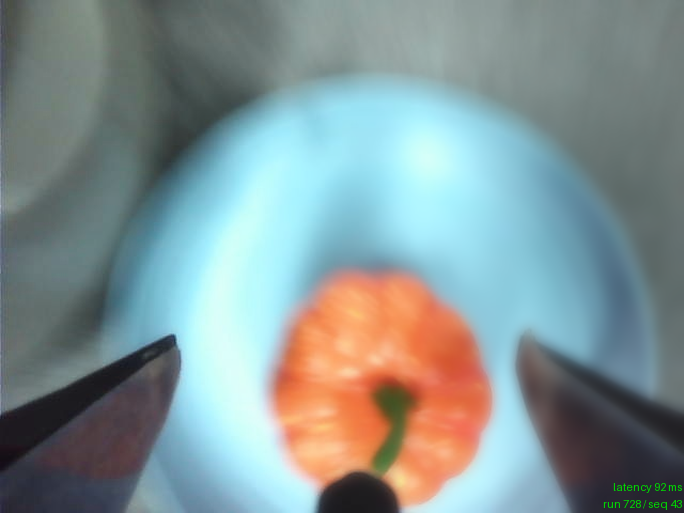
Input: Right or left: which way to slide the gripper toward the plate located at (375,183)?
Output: right
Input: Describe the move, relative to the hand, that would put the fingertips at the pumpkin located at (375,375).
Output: right: 0.3 inches / down: 0.7 inches / forward: 0.4 inches
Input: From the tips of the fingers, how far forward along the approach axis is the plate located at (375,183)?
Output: roughly 3.8 inches
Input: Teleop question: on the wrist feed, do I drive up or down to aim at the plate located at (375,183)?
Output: up
